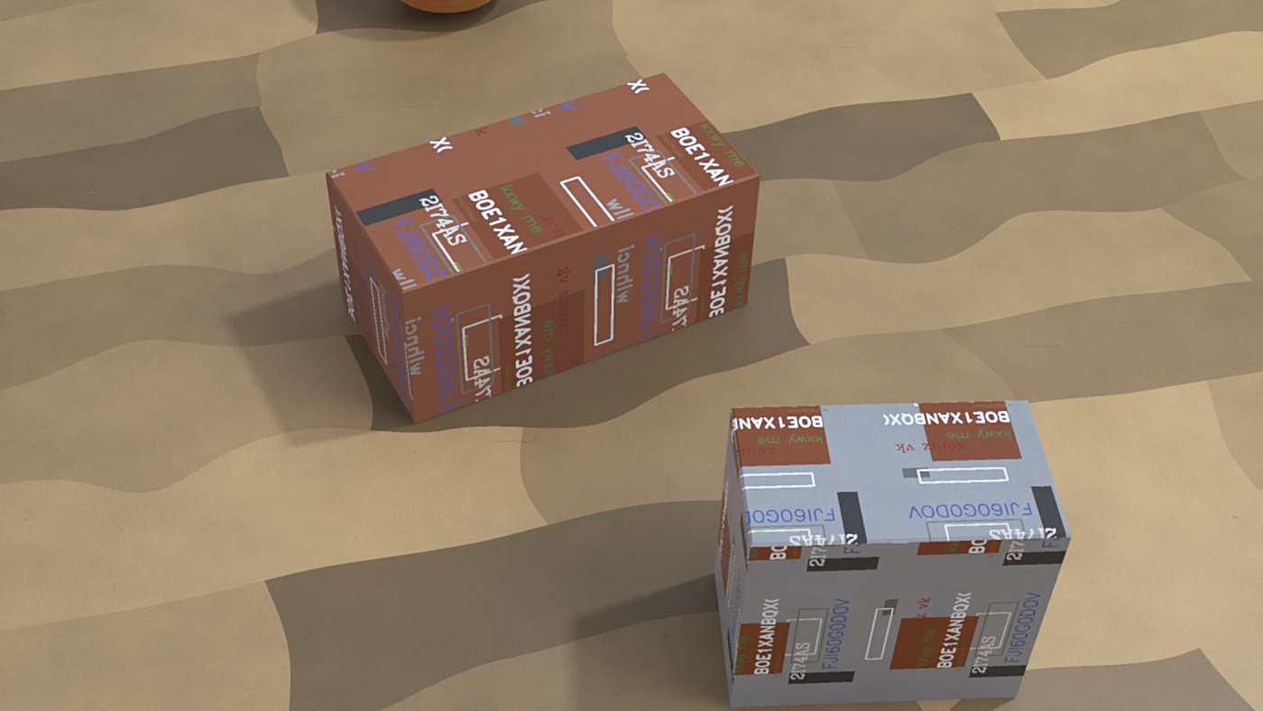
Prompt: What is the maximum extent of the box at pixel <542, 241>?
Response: Looks like 0.160 meters.

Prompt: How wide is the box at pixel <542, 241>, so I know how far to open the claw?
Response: 0.093 meters or so.

